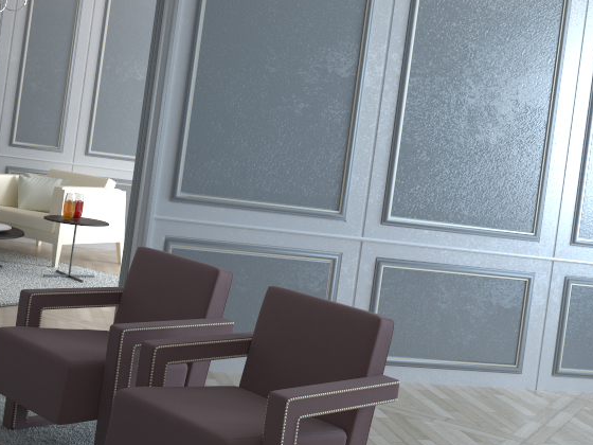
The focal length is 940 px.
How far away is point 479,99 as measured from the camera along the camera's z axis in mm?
4500

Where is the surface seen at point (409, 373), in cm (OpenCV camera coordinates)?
(54, 72, 456)

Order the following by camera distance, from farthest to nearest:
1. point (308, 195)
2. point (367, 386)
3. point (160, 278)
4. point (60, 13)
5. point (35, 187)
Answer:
1. point (60, 13)
2. point (35, 187)
3. point (308, 195)
4. point (160, 278)
5. point (367, 386)

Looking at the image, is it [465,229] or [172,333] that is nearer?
[172,333]

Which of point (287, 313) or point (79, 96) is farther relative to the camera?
point (79, 96)

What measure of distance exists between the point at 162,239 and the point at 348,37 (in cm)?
125

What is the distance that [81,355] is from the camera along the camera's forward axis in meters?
2.82

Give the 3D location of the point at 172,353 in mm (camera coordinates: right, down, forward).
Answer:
(-346, 362, 2658)

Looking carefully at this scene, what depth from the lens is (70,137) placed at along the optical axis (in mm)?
7520

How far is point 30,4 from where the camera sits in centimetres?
730

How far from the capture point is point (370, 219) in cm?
441

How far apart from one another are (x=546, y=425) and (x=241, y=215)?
5.29 ft

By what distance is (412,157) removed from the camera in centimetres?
444

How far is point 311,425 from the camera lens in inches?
98.8

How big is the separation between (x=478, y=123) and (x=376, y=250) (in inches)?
31.2

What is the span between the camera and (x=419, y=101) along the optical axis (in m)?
4.41

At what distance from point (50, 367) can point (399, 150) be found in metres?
2.16

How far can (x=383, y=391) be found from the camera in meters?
2.54

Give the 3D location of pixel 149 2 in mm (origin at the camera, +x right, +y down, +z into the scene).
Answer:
(-1198, -1792, 7562)

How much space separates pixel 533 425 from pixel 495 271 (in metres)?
0.82

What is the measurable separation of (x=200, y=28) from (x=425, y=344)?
184 centimetres

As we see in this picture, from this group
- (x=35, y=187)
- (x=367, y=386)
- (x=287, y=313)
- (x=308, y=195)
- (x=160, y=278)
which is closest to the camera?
(x=367, y=386)

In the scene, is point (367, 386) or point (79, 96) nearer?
point (367, 386)
